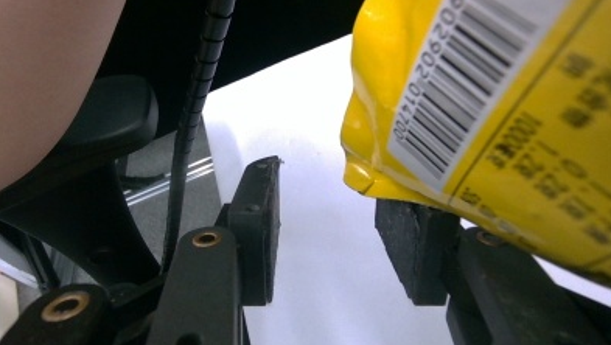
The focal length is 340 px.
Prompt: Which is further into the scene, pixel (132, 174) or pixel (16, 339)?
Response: pixel (132, 174)

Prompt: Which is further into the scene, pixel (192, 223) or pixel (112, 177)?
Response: pixel (192, 223)

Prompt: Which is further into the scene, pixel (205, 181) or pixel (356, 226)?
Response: pixel (205, 181)

